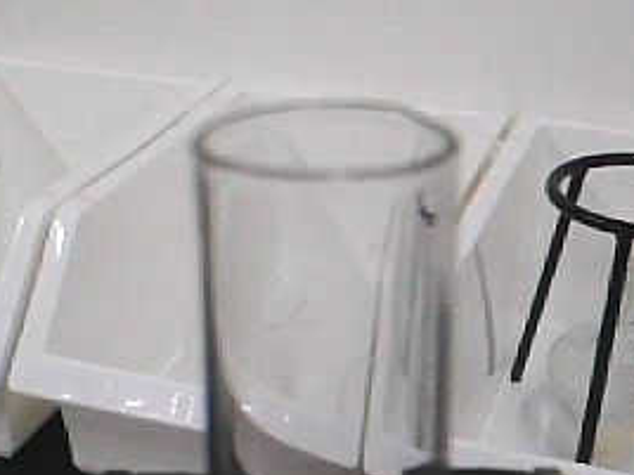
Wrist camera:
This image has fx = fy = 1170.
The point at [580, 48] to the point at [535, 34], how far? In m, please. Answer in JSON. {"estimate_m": 0.023}
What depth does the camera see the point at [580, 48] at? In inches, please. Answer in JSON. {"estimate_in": 22.3}
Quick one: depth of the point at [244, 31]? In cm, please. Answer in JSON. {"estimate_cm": 62.4}
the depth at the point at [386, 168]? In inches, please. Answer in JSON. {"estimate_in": 4.1}
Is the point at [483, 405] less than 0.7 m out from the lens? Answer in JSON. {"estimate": true}
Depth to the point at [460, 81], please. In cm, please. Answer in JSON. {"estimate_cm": 59.5}
